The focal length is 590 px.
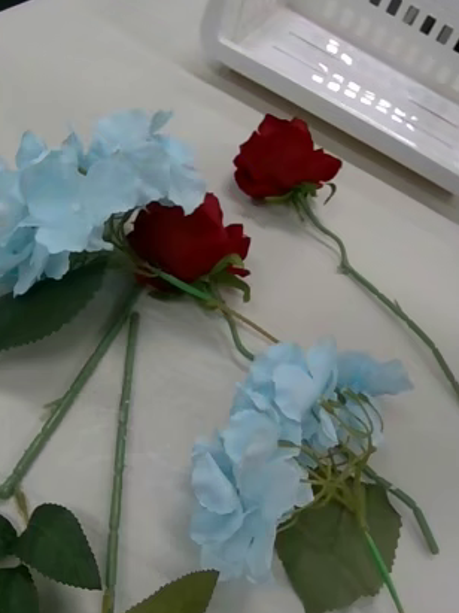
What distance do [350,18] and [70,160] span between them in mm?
616

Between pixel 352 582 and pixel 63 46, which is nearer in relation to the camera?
pixel 352 582

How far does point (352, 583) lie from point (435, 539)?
0.08 meters

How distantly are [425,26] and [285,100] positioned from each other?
0.831ft

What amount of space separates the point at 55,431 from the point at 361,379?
0.18 m

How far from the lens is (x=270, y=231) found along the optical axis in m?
0.52

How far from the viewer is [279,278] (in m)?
0.49

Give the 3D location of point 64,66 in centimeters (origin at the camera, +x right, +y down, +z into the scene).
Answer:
(-15.9, -23.1, 59.2)

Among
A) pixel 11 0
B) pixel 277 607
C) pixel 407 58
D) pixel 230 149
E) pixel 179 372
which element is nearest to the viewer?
pixel 277 607

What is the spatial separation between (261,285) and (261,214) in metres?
0.09

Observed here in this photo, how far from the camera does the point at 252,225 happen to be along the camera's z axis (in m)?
0.52

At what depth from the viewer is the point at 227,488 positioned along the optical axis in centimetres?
28.5

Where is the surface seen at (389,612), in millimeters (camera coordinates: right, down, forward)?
(95, 181, 327)

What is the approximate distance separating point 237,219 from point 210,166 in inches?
2.82

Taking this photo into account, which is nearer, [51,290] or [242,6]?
[51,290]

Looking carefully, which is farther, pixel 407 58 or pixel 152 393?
pixel 407 58

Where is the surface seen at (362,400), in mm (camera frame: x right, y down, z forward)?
(80, 57, 348)

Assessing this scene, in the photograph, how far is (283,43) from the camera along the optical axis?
773 millimetres

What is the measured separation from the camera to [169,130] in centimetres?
57.6

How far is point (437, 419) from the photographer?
43.9 cm

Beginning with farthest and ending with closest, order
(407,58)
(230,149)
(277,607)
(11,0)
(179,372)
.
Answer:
(11,0) > (407,58) > (230,149) > (179,372) > (277,607)

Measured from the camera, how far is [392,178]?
65.1cm

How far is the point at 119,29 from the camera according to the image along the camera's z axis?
2.213 ft
